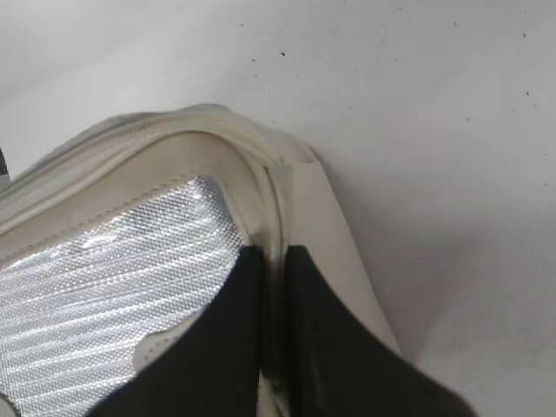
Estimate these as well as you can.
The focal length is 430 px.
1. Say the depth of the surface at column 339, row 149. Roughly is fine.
0.26 metres
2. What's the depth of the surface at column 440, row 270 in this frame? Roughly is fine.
0.25 metres
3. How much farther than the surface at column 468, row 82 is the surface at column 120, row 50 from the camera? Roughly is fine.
0.05 metres
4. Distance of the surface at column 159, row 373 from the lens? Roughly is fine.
0.07 metres
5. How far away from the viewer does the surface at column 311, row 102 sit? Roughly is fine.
0.26 metres
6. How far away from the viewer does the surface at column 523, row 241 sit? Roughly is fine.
0.24 metres
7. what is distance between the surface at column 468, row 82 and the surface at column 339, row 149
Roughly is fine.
0.08 metres
